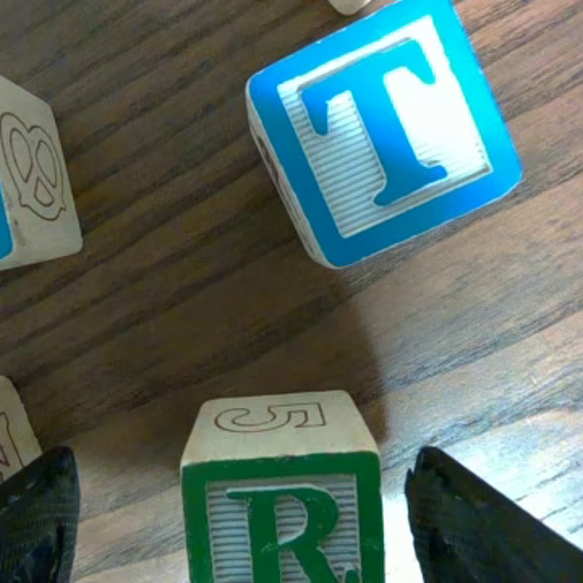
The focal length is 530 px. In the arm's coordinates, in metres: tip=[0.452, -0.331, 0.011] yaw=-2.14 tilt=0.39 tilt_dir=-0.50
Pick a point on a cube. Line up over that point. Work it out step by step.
Cube: at (279, 462)
Going straight down, the gripper lands at: (233, 478)
Gap right in the image ≈ 0.007 m
Gap up in the image ≈ 0.009 m
Image right, in the arm's axes = (cos(yaw), sin(yaw)) = (cos(-2.14), sin(-2.14)) = (-0.539, -0.842)
Image up, in the arm's axes = (-sin(yaw), cos(yaw)) = (0.842, -0.539)
Move = gap right × image right + gap up × image up = 0.007 × (-0.539, -0.842) + 0.009 × (0.842, -0.539) = (0.004, -0.011) m
Goal = tip + move = (0.452, -0.331) + (0.004, -0.011) = (0.456, -0.342) m
Length of the move = √(0.004² + (-0.011)²) = 0.012 m
Lined up before the move (within 0.02 m)? 0.012 < 0.02, so yes
